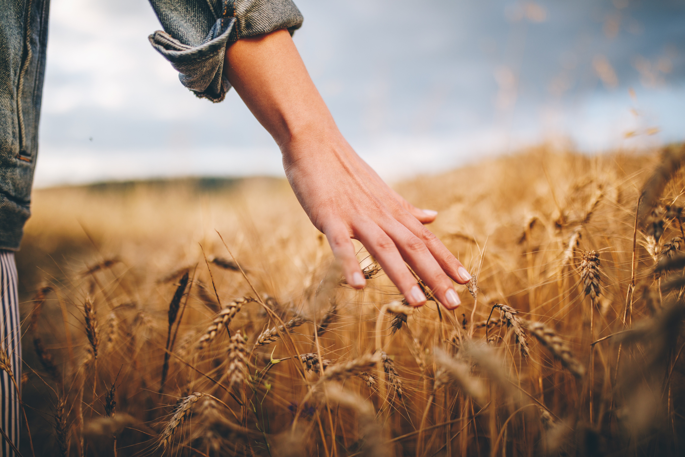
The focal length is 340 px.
Q1. Please work out how wide the ear of wheat near (x=351, y=367) is.
A1. 0.5 in

Q2. Looking at this photo, what's the depth of the ear of wheat near (x=351, y=367)?
A2. 10.3 in

